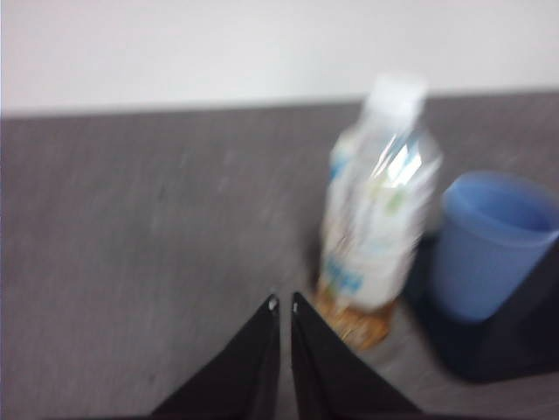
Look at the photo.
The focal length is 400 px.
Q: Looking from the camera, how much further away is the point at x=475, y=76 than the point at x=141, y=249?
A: 0.43 meters
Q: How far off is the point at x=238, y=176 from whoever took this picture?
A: 0.53 meters
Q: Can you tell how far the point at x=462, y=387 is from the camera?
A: 0.30 meters
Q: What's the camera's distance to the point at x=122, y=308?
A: 0.35 meters
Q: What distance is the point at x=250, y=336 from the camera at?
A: 0.09 meters
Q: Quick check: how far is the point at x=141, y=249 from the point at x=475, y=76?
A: 0.77 meters
